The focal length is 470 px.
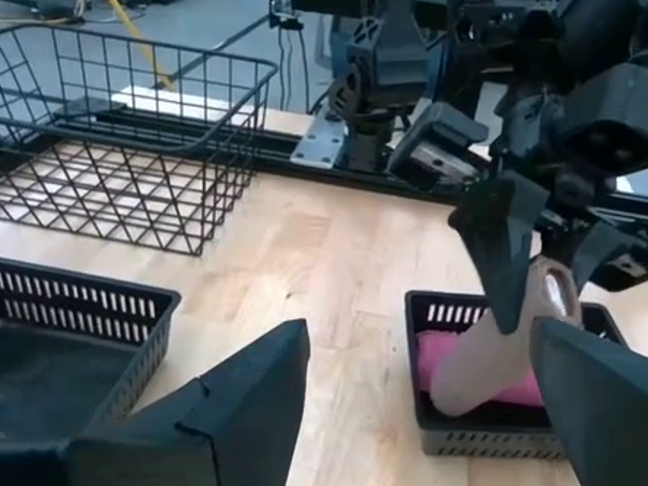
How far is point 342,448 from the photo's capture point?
0.987ft

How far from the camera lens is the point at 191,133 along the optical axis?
605mm

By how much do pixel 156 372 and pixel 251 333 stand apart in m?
0.072

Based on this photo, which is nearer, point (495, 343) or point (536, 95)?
point (495, 343)

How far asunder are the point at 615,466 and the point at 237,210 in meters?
0.465

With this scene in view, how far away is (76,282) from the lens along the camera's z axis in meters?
0.342

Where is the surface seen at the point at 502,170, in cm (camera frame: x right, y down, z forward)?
(9.5, -3.9, 24.2)

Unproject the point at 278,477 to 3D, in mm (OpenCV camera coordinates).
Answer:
(-8, 42, 84)

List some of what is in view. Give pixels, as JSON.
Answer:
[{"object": "pink-red tube", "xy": [435, 353]}]

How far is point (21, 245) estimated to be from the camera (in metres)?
0.447

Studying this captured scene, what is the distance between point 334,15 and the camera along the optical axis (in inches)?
34.24

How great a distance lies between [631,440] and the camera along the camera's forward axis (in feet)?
0.218

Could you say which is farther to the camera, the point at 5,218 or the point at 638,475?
the point at 5,218

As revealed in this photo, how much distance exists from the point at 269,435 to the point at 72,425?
0.932ft

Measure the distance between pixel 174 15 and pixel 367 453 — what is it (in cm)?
439.0

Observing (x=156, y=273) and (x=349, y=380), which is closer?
(x=349, y=380)

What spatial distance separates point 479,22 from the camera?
30.0cm

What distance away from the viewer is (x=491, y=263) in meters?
0.237
